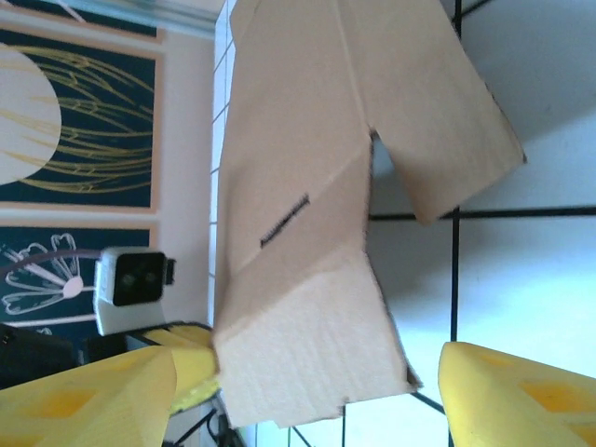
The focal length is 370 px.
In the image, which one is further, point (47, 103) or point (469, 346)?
point (47, 103)

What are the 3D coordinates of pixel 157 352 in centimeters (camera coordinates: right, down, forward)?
(-3.3, 2.9, 8.6)

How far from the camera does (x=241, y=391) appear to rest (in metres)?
0.209

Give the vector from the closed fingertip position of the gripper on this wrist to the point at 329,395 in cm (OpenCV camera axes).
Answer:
(1.1, 3.7, 6.2)

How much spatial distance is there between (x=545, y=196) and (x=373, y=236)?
113 mm

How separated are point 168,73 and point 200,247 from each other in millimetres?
365

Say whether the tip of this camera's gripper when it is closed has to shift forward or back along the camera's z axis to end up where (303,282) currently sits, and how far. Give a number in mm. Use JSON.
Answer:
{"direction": "forward", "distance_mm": 69}

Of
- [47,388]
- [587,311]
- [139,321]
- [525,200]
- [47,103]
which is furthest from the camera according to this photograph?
[47,103]

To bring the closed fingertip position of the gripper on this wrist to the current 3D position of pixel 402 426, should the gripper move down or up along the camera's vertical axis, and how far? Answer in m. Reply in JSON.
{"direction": "down", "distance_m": 0.083}

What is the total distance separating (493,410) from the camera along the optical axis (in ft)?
0.222

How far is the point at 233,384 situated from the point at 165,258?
124mm

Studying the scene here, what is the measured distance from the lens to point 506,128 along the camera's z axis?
0.431ft

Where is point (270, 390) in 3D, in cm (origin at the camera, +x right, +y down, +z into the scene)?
(-1.4, 8.4, 18.8)

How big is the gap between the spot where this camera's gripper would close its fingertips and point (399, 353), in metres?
0.047

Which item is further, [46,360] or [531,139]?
[46,360]

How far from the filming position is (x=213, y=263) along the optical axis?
2.460ft

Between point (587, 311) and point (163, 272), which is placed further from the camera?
point (163, 272)

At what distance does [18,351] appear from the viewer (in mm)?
277

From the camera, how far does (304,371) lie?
6.54 inches

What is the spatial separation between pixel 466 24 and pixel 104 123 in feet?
2.319

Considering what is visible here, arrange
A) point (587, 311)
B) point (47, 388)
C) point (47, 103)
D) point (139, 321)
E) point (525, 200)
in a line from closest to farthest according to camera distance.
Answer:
point (47, 388), point (587, 311), point (525, 200), point (139, 321), point (47, 103)

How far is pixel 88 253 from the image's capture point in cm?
69.6

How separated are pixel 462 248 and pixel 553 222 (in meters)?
0.045

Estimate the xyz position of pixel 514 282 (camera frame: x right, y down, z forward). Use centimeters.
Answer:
(9.2, 2.3, 15.4)

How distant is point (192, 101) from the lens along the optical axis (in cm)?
76.8

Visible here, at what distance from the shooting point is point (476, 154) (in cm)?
13.9

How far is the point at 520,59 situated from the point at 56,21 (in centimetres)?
81.4
